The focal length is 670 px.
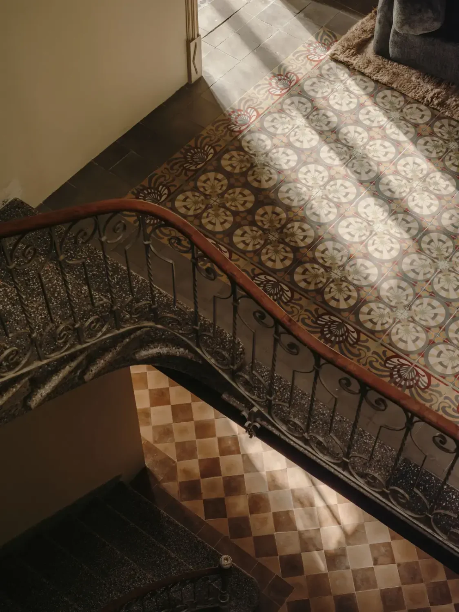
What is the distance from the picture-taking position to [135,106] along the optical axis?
5.35 m

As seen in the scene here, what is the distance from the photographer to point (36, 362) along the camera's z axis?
3.05 metres

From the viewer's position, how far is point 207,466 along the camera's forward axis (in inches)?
243

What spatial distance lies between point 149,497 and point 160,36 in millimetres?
3943

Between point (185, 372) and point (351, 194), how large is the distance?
7.01 feet

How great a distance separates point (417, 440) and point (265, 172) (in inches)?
93.1

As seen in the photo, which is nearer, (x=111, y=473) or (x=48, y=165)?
(x=48, y=165)

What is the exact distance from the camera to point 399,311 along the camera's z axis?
441cm

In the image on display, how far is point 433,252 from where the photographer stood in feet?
15.4

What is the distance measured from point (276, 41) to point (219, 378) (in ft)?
12.4

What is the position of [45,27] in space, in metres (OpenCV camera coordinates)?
(-1.15, -1.74, 4.21)

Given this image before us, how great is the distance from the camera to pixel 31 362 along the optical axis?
3.09m

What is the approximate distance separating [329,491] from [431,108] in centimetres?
340

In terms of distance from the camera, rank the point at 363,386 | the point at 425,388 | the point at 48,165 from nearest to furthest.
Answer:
the point at 363,386, the point at 425,388, the point at 48,165

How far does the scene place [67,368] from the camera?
3.21 metres

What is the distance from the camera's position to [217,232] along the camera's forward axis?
4820 millimetres

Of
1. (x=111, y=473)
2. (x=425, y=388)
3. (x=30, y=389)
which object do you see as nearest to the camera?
(x=30, y=389)

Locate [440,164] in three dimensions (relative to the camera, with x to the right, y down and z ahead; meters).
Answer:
(1.63, -1.09, 5.19)

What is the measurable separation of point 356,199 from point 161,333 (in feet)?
7.08

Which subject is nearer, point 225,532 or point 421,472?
point 421,472

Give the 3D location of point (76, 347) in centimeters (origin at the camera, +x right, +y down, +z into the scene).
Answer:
(-72, 19, 319)

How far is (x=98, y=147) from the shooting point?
5.23 m

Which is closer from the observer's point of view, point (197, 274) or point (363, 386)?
point (363, 386)
